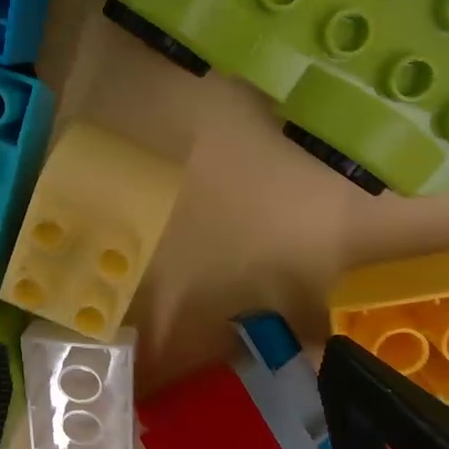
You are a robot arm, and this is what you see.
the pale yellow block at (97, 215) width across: 0.032 m
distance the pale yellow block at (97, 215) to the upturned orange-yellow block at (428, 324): 0.089 m
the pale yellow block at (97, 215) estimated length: 0.050 m
